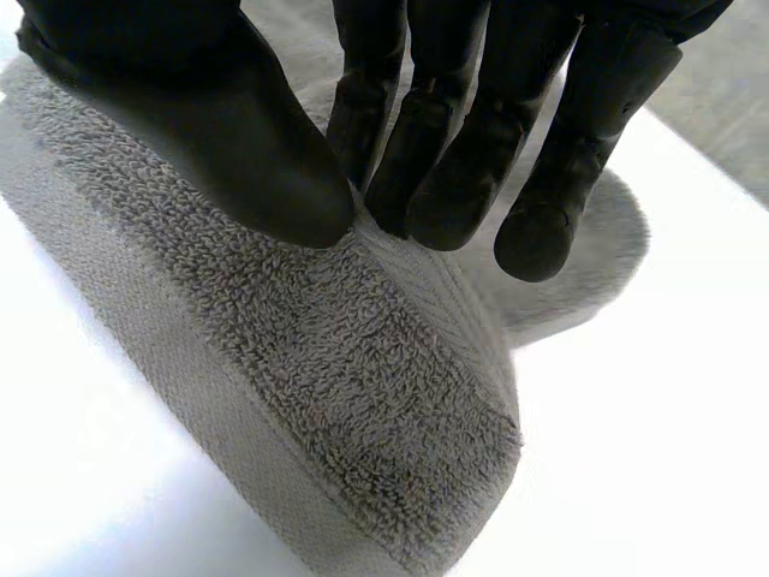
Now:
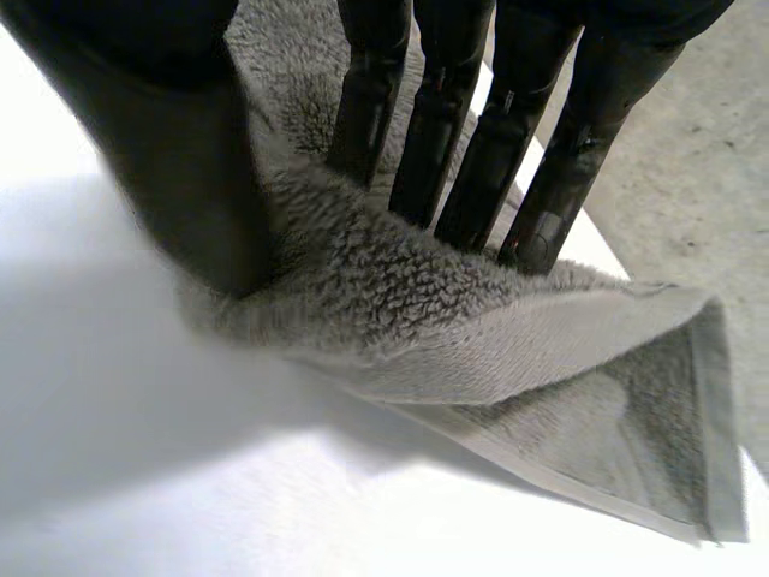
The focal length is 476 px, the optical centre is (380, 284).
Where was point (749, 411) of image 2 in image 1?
out of view
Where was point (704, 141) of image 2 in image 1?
out of view
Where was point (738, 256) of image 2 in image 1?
out of view
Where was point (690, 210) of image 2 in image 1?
out of view
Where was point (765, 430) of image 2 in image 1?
out of view
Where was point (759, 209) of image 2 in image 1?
out of view
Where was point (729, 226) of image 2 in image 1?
out of view
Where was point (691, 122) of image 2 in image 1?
out of view
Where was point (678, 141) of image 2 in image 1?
out of view
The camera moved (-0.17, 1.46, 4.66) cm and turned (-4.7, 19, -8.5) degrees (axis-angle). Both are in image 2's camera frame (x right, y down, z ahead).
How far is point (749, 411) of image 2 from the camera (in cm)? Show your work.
In image 1: out of view, so can't triangulate
Depth: about 53.7 cm
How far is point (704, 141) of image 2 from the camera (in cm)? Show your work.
In image 1: out of view, so can't triangulate
Depth: about 55.1 cm
